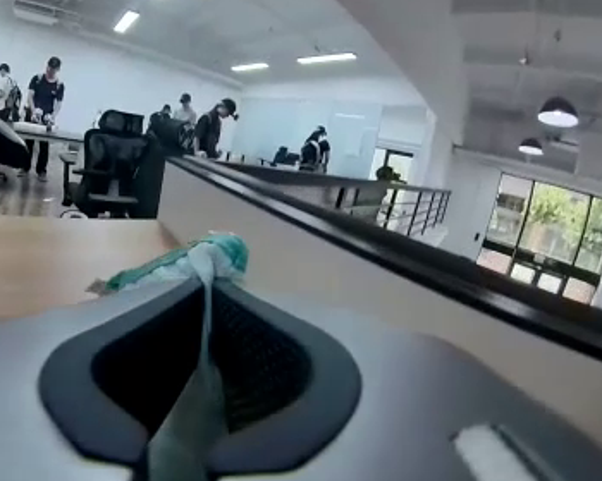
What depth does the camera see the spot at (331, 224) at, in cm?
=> 51.7 cm
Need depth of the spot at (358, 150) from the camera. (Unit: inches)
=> 196.6 in
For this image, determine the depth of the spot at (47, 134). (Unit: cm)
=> 175.8 cm
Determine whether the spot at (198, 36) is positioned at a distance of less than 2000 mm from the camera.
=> no
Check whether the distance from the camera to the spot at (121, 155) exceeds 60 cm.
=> yes
